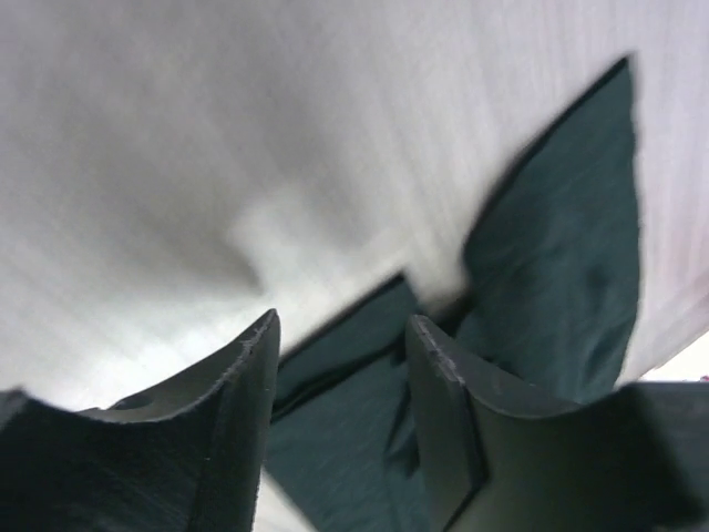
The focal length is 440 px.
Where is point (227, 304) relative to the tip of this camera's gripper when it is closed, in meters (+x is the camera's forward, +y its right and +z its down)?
(0.003, -0.041, -0.006)

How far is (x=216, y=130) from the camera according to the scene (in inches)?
4.79

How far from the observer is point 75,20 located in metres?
0.097

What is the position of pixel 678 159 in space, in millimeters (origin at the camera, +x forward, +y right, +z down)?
(232, 175, -59)

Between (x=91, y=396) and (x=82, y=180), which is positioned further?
(x=91, y=396)

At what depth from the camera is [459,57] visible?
0.144 metres

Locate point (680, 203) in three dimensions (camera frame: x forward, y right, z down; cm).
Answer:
(25.7, 19.5, -3.9)

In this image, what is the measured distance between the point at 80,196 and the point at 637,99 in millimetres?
223

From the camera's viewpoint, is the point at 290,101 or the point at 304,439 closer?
the point at 290,101

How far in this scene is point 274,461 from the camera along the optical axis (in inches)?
8.05

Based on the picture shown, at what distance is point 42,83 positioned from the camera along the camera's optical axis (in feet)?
0.327

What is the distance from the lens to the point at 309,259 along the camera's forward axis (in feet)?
0.520

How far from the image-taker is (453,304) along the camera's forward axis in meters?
0.210

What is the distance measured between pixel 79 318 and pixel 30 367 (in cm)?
2.2

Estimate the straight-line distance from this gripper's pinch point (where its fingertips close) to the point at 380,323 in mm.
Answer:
45

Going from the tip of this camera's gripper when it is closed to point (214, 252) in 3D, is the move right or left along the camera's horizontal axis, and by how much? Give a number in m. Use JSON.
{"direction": "left", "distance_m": 0.042}

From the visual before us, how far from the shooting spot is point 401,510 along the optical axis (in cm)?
29.1

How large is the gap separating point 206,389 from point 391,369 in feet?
0.446

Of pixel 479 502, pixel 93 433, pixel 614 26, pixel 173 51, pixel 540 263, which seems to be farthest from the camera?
pixel 540 263

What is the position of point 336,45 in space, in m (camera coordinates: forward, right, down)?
(0.125, -0.006, -0.064)

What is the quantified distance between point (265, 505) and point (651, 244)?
0.273 metres

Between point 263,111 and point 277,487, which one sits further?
point 277,487

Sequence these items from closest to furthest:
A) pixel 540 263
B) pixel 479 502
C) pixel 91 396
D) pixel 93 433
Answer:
1. pixel 93 433
2. pixel 479 502
3. pixel 91 396
4. pixel 540 263

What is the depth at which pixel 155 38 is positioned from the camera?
0.105 m

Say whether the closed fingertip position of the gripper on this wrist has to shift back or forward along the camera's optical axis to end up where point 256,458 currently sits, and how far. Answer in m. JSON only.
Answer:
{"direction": "back", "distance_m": 0.040}

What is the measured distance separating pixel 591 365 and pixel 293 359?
0.228 metres
